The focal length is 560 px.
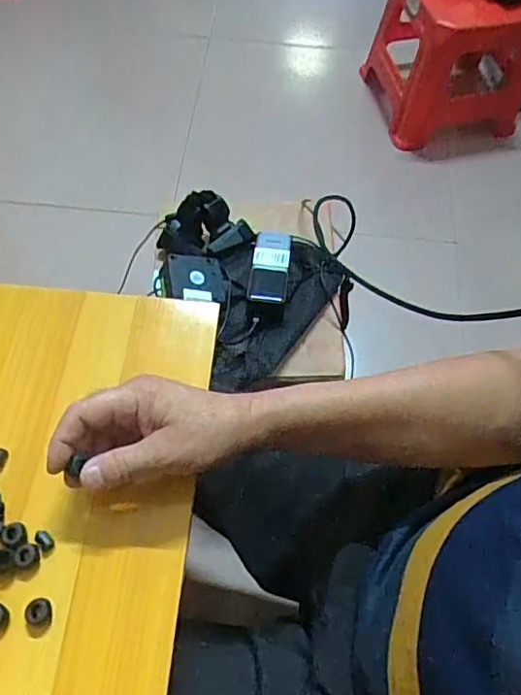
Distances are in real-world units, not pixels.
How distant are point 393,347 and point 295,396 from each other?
2.118 ft

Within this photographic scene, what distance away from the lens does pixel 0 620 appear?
15.46 inches

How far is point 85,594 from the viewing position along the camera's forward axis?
16.09 inches

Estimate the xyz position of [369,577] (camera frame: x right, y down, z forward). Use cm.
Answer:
(8.8, 18.7, 46.0)

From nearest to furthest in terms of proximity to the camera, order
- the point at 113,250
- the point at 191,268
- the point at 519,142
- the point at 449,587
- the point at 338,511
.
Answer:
1. the point at 449,587
2. the point at 338,511
3. the point at 191,268
4. the point at 113,250
5. the point at 519,142

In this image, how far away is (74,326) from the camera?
517 mm

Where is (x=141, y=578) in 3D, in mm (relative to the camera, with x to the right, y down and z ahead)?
(-88, 169, 415)

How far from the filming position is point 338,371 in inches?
32.26

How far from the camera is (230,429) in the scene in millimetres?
399

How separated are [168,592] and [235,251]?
585mm

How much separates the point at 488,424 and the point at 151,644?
29.2 centimetres

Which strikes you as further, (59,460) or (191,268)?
(191,268)

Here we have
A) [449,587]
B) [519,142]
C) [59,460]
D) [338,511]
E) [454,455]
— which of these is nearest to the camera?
[449,587]

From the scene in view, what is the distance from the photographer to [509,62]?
1622mm

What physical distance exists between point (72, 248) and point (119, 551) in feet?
3.296

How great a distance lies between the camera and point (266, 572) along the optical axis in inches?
22.76

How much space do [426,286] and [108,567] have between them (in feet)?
4.287

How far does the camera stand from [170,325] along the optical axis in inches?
20.46

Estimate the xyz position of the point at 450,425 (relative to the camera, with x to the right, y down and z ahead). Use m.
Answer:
(0.142, 0.058, 0.421)

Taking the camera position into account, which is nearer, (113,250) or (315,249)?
(315,249)

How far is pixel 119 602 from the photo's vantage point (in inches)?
16.12

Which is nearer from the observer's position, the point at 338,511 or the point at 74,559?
the point at 74,559

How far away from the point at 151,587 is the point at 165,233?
591 millimetres
